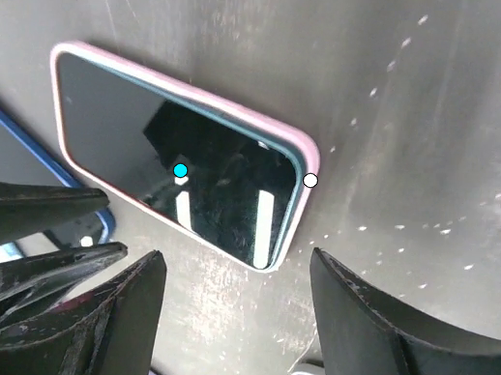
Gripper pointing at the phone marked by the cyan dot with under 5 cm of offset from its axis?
yes
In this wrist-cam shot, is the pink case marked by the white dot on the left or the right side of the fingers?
It's right for the pink case marked by the white dot.
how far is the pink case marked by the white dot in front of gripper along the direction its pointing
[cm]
Roughly 3 cm.
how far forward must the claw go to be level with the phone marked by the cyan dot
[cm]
About 6 cm, forward only.
